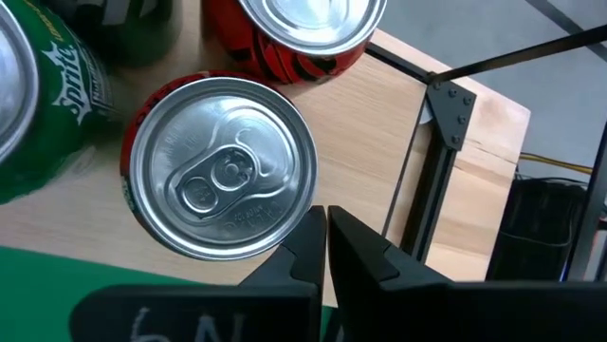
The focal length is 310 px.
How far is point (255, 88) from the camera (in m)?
0.093
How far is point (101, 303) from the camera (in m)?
0.036
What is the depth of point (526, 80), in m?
1.509
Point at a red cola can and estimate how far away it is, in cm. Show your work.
Location: (294, 41)
Edges: (220, 41), (367, 41)
Apparent size = 367 - 220 = 147 px
Real size: about 4.9 cm
Distance from the camera = focal length * real size / apparent size = 310 * 4.9 / 147 = 10.3 cm
